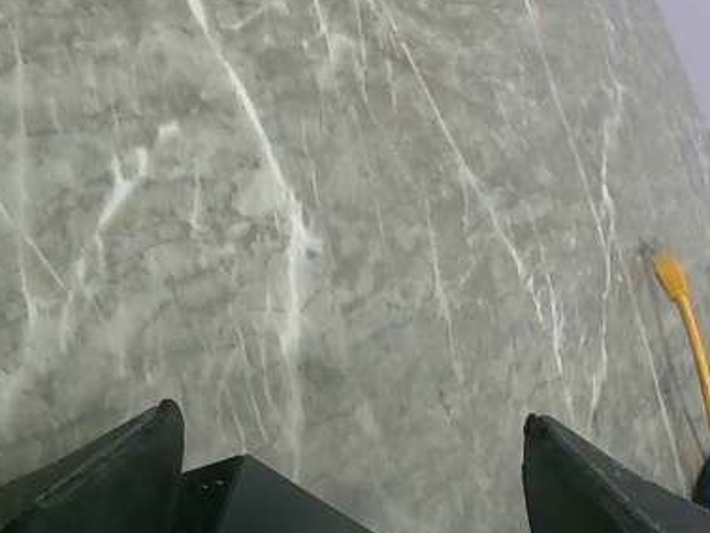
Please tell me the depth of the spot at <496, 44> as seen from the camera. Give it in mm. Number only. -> 381
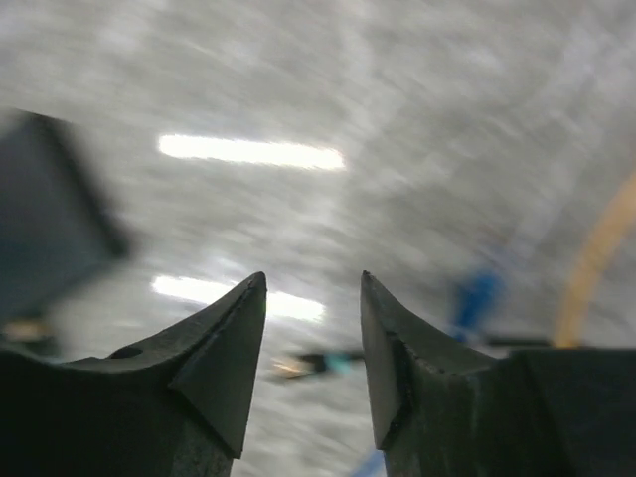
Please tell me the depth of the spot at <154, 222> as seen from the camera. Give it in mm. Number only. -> 243
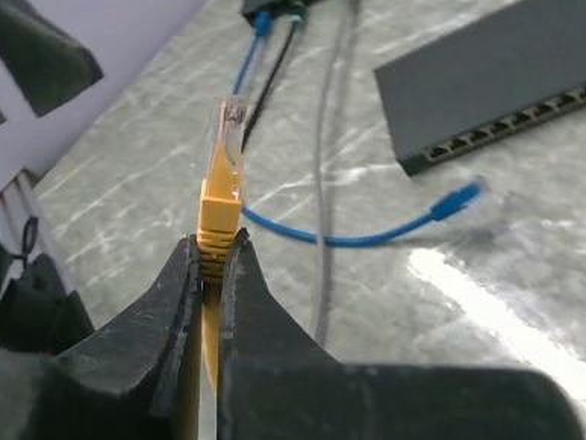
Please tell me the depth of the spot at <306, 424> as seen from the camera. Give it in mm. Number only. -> 33
